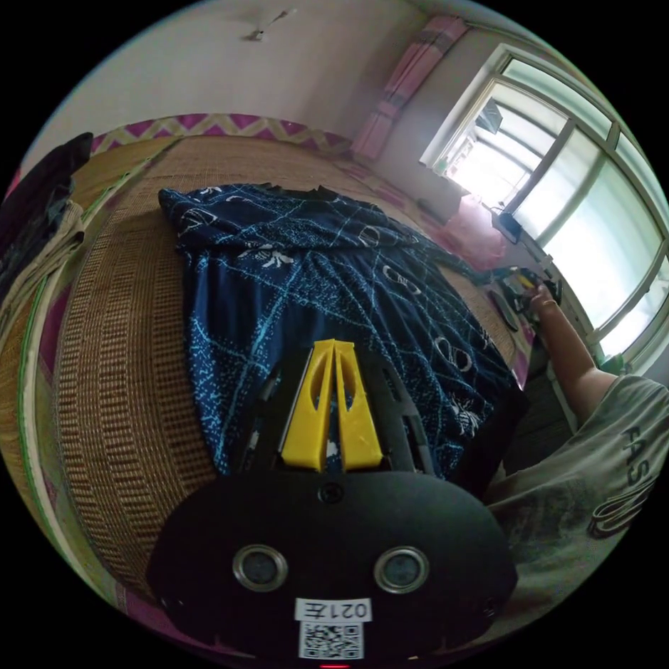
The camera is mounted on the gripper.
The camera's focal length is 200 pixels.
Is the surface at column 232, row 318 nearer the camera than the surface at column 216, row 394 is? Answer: nope
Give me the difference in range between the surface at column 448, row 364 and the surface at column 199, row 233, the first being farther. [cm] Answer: approximately 10.1 centimetres
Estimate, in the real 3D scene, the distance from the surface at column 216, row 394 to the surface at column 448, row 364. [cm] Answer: approximately 37.8 centimetres
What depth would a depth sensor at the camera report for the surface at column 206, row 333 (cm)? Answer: approximately 21.1 centimetres
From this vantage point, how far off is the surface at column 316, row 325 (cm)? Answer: approximately 28.2 centimetres
